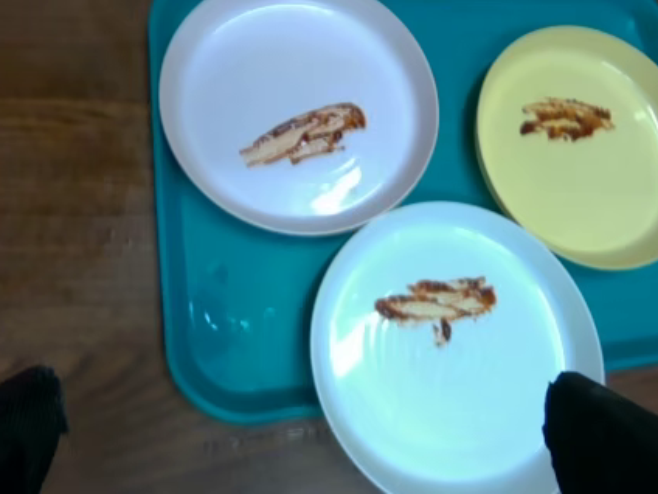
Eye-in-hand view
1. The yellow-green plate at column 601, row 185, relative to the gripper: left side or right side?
That's right.
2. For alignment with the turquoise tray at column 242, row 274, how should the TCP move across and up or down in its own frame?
Aligning the claw with the turquoise tray at column 242, row 274 in the gripper's own frame takes 39 mm left and 101 mm down.
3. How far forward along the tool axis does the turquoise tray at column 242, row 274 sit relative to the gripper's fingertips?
Still 199 mm.
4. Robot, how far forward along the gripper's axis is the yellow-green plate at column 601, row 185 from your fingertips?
About 280 mm, forward only.
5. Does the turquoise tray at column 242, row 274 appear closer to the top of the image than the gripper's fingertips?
Yes.
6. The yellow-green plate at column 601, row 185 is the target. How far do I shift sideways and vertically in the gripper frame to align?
Move the gripper 224 mm right and 74 mm down.
